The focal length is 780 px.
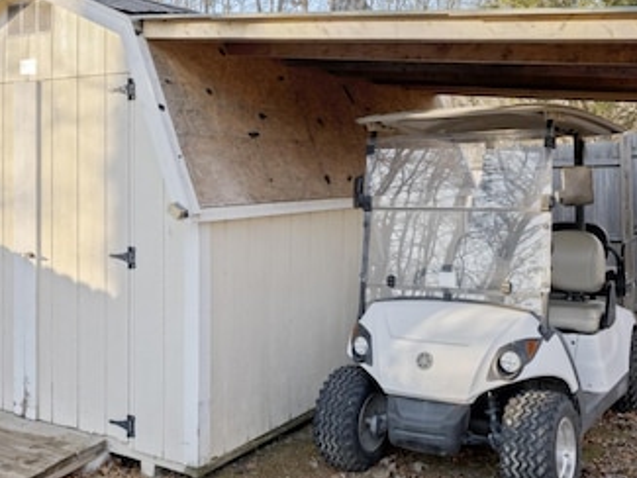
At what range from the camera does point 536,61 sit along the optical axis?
4374 millimetres

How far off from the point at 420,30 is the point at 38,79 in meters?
2.58

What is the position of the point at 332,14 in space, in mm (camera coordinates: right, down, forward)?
(62, -1062, 3742)

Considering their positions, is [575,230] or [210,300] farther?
[575,230]

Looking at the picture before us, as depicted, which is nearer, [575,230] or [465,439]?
[465,439]

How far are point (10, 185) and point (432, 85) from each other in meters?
3.68

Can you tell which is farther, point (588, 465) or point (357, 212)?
point (357, 212)

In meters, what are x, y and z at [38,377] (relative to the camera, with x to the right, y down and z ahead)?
(-1.81, 0.89, 4.91)

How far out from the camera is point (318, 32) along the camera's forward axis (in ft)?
12.7

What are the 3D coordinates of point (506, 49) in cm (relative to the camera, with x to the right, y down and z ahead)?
(98, -98, 414)

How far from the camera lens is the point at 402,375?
4.02 m

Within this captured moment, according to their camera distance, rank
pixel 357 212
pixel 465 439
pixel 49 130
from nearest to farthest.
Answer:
pixel 465 439 < pixel 49 130 < pixel 357 212

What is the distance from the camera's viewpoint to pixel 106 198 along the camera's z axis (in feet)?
15.1

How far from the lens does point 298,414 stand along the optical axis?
5247 millimetres

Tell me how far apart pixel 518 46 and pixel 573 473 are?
2258 millimetres

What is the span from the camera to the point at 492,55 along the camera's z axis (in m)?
4.22

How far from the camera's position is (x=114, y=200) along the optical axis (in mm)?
4571

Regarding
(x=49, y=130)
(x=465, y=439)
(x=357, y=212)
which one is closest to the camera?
(x=465, y=439)

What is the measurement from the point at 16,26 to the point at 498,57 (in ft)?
9.90

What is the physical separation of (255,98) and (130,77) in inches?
38.7

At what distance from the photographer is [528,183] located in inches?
171

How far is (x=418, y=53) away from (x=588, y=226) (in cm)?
210

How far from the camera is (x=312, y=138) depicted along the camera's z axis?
5649mm
